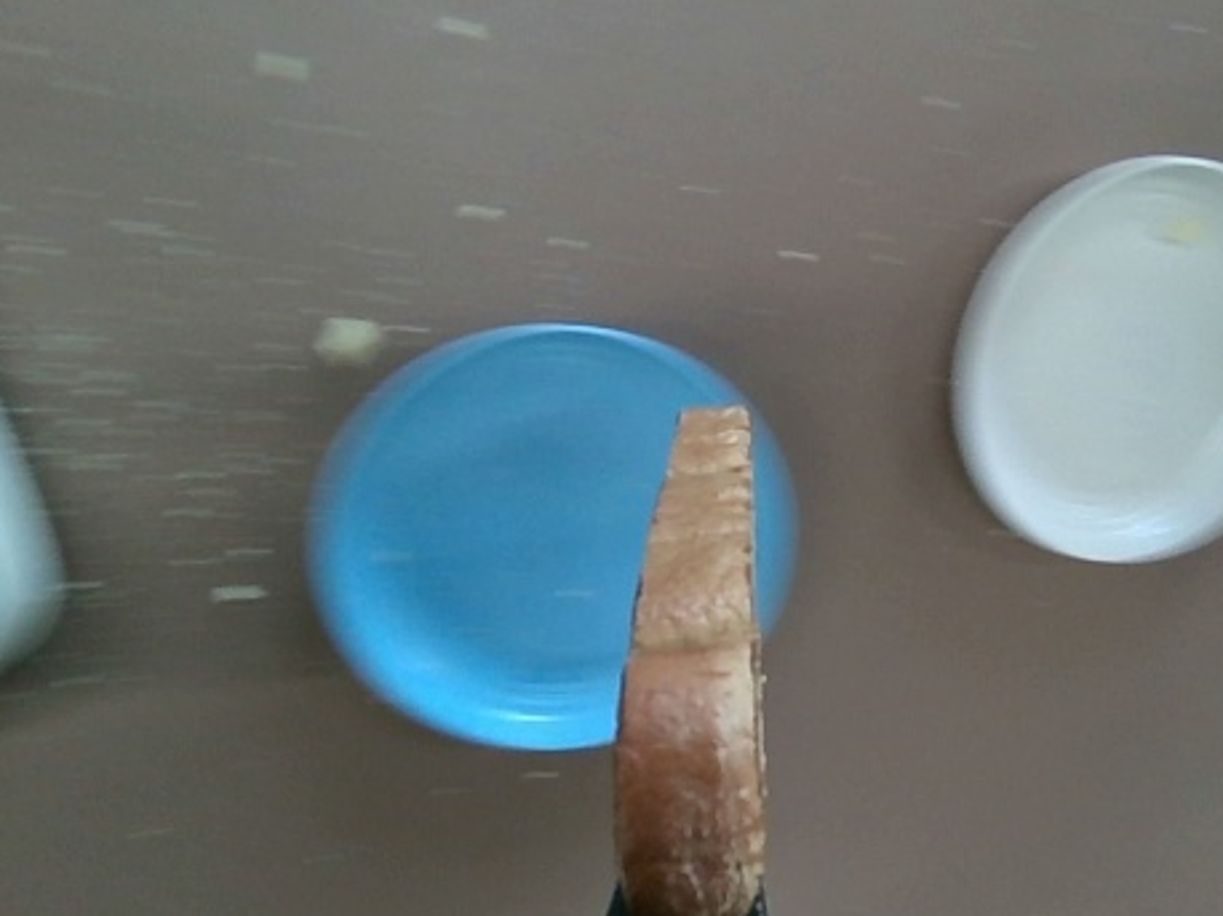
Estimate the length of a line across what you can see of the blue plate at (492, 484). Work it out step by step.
Actual span ≈ 18.8 cm
Edge pixels: (420, 719), (577, 327)
Apparent span = √((577 − 420)² + (719 − 327)²) = 422 px
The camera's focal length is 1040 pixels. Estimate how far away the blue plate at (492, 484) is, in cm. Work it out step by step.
Depth = focal length × actual span / apparent span = 1040 × 18.8 / 422 = 46.3 cm
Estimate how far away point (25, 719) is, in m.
0.440
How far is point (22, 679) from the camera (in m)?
0.435
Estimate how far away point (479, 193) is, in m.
0.421
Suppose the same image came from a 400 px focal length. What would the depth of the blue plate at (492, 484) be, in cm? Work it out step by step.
Depth = focal length × actual span / apparent span = 400 × 18.8 / 422 = 17.8 cm
